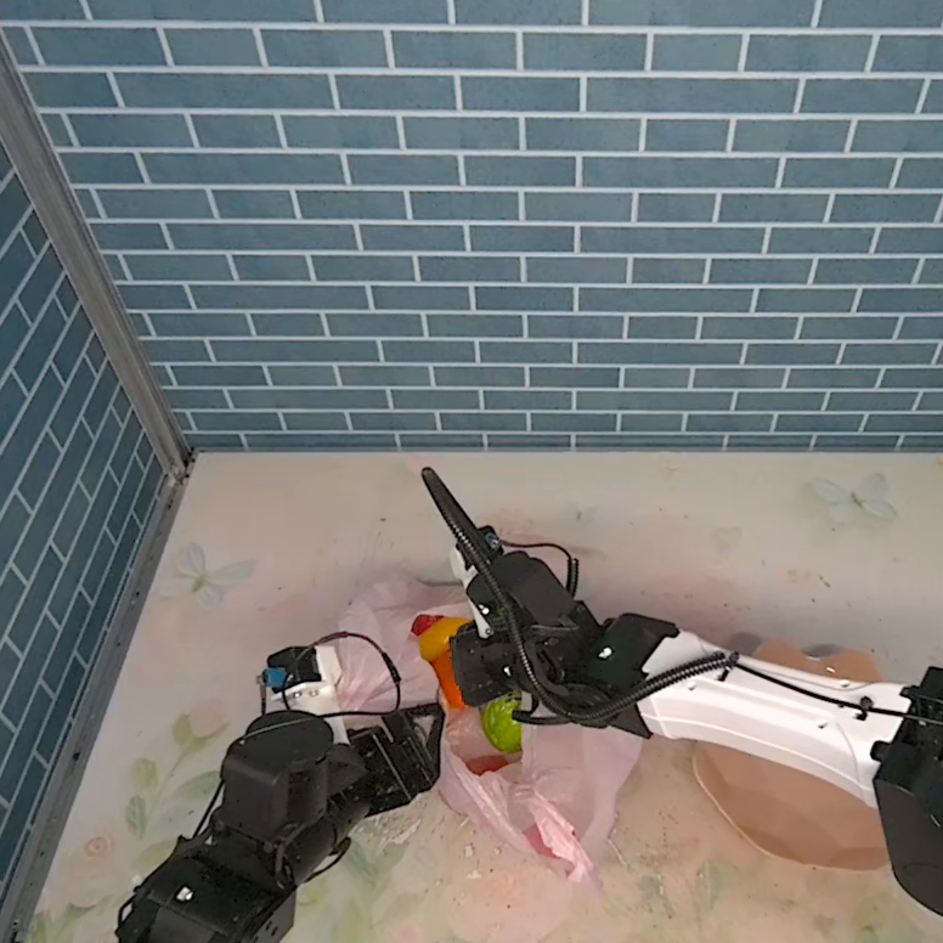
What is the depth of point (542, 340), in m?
1.129
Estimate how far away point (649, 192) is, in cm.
97.4
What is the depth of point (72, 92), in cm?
88.5
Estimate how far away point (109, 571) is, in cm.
110.6
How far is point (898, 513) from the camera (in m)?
1.181
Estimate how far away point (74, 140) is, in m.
0.930
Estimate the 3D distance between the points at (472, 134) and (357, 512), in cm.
49.4
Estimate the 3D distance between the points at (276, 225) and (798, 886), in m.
0.891
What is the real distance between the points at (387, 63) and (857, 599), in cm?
78.6
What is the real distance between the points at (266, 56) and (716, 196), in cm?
48.0
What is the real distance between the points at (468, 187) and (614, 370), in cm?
30.6
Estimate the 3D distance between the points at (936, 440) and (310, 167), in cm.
89.5
